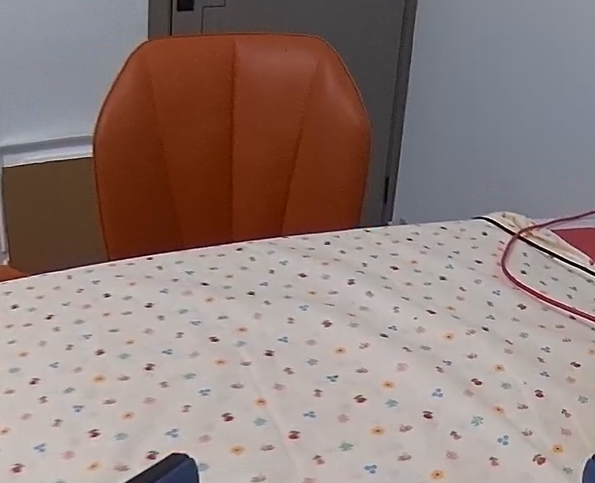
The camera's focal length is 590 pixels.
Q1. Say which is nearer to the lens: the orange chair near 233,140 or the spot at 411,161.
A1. The orange chair near 233,140, it seems.

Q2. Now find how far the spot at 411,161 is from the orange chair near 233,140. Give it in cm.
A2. Just about 113.1 centimeters.

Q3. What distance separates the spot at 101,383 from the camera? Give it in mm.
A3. The spot at 101,383 sits about 391 millimeters away.

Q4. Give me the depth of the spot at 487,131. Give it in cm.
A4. It's about 158.4 centimeters away.

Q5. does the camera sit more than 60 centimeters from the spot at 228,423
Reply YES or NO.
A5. NO

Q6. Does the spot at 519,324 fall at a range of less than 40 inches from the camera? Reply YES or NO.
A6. YES

